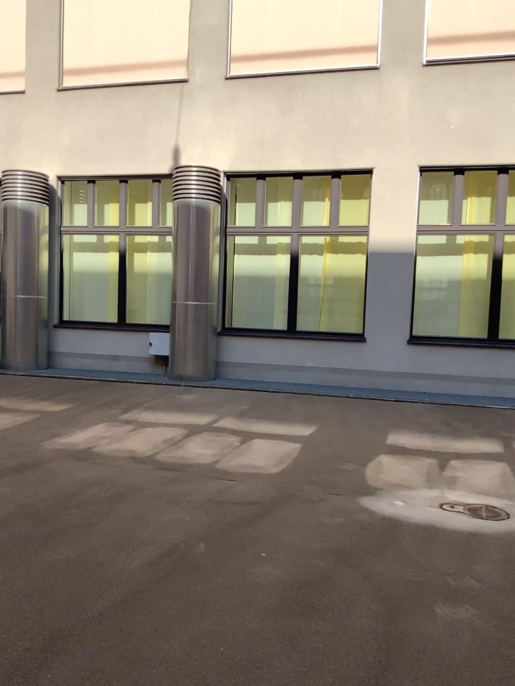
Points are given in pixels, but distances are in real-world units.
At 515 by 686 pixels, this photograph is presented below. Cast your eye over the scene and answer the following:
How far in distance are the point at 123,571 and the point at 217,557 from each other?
1.77 feet

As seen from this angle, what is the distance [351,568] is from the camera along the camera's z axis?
3.23 m

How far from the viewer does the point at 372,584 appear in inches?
120

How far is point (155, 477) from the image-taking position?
4.68 meters

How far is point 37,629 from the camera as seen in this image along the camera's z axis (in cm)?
246

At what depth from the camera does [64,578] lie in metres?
2.94

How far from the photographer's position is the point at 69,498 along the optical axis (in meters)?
4.09

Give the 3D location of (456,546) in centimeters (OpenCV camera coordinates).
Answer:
(125, 131, 361)

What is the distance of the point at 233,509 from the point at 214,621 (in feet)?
4.92

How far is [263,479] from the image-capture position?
4793mm

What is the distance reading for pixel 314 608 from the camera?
2.76 m

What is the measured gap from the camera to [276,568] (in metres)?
3.19

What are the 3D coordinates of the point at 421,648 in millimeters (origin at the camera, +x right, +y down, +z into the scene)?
(701, 1328, 2457)

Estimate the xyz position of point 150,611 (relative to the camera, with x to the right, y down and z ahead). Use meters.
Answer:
(-0.51, 1.27, 2.67)
